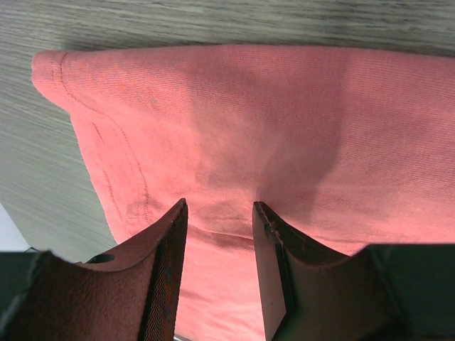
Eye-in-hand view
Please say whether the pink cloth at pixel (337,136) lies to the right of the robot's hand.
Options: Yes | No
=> Yes
